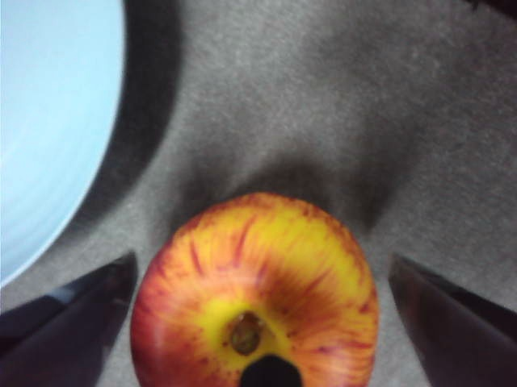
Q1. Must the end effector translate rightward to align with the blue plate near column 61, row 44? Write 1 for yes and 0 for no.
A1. 0

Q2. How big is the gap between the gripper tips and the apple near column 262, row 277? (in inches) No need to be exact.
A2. Something like 2 in.

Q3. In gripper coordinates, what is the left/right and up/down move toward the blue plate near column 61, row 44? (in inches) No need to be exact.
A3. Go 3 in left and 3 in up.

